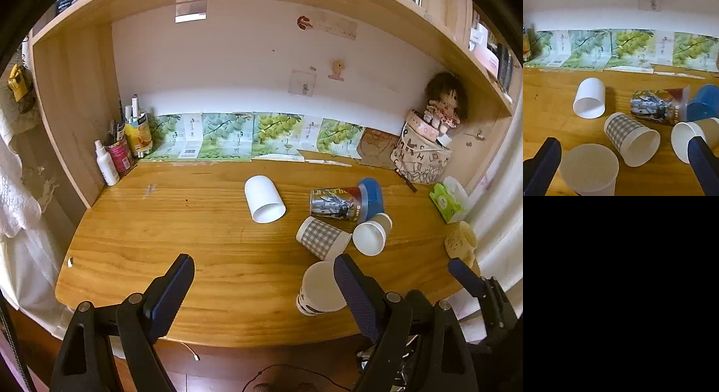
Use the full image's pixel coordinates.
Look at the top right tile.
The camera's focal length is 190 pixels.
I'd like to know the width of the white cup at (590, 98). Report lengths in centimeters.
6.4 centimeters
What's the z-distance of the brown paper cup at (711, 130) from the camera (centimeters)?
29.5 centimeters
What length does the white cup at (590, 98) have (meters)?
0.095 meters
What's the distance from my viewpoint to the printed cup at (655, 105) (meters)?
0.357 meters
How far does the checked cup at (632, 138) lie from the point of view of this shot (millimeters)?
278 millimeters
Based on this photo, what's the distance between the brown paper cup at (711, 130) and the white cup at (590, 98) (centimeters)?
24.2 centimeters
